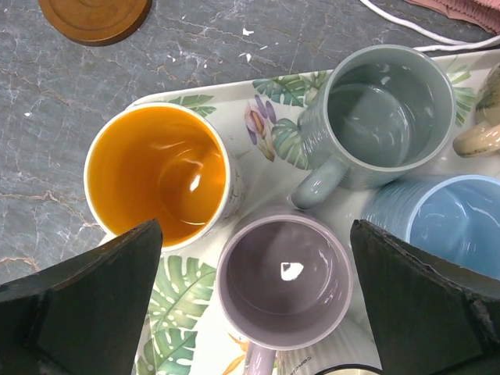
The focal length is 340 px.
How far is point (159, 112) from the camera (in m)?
0.20
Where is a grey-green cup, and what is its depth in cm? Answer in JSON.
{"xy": [376, 121], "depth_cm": 31.2}
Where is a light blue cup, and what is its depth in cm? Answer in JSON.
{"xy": [461, 216], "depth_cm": 29.5}
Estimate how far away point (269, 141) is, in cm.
32.0
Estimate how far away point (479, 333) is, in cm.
6.3
